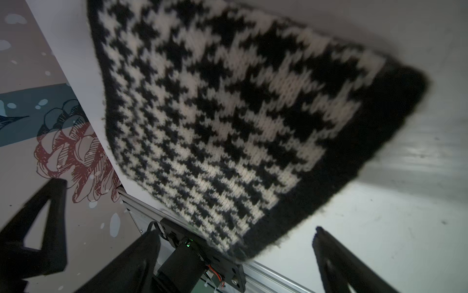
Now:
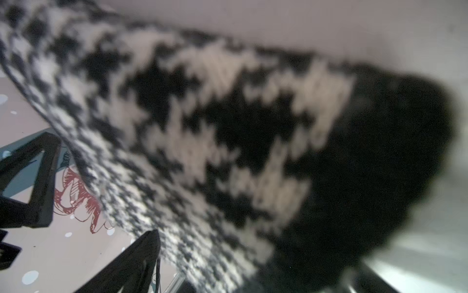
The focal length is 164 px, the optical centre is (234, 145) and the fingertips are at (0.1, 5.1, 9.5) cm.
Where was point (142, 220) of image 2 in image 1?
[175, 168]
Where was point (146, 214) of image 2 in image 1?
[184, 160]
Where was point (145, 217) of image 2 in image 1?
[181, 165]
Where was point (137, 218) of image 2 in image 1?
[169, 167]
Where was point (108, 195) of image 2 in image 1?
[140, 146]
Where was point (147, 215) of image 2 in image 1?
[185, 162]
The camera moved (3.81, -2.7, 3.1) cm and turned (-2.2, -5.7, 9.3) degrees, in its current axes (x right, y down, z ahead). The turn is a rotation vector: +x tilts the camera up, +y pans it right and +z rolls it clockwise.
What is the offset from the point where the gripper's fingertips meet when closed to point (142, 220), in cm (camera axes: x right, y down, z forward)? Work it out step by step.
In image 1: (175, 168)
Lens distortion: small
Corrected for the turn = (175, 168) rotated by (2.2, 5.7, -9.3) degrees = (197, 169)
Shift in x = 197 − 142 = 55 px
Pixels from centre = 197 − 234 = -37 px
Depth = (focal length × move right − pixels from centre × move ahead) ÷ shift = (164 × 3.81 − (-37) × 3.1) ÷ 55 = (624.84 − (-114.7)) ÷ 55 = 739.54 ÷ 55 = 13.4 cm
Right of the camera ≈ -7.4 cm
Down from the camera ≈ 5.8 cm
From the fingertips = (right, down, depth) − fingertips = (-7.4, 5.8, 13.4) − (0.1, 5.1, 9.5) = (-7.5, 0.7, 3.9) cm
If I closed now, would that point be between the fingertips? no
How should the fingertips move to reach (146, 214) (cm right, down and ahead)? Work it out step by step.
In image 1: (184, 160)
Lens distortion: small
Corrected for the turn = (184, 160) rotated by (2.2, 5.7, -9.3) degrees = (204, 160)
Shift in x = 204 − 146 = 58 px
Pixels from centre = 204 − 234 = -30 px
Depth = (focal length × move right − pixels from centre × move ahead) ÷ shift = (164 × 3.81 − (-30) × 3.1) ÷ 58 = (624.84 − (-93)) ÷ 58 = 717.84 ÷ 58 = 12.4 cm
Right of the camera ≈ -6.7 cm
Down from the camera ≈ 4.9 cm
From the fingertips = (right, down, depth) − fingertips = (-6.7, 4.9, 12.4) − (0.1, 5.1, 9.5) = (-6.8, -0.2, 2.9) cm
If I closed now, would that point be between the fingertips? no
